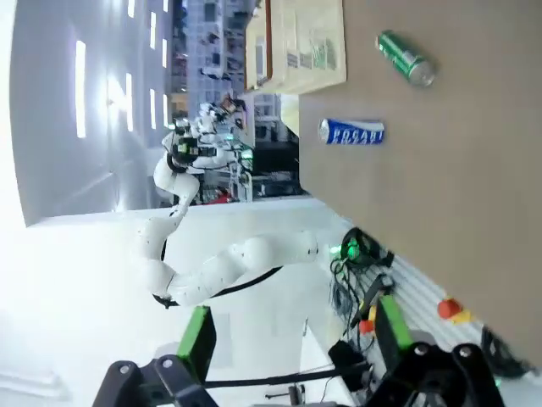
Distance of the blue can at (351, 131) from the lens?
576 millimeters.
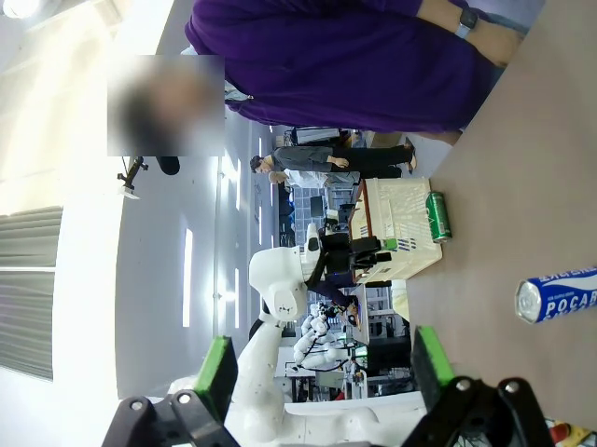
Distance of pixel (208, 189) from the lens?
3457 millimeters.
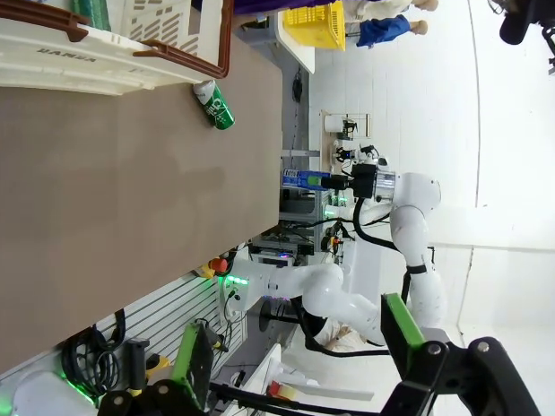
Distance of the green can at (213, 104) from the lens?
679 millimeters.
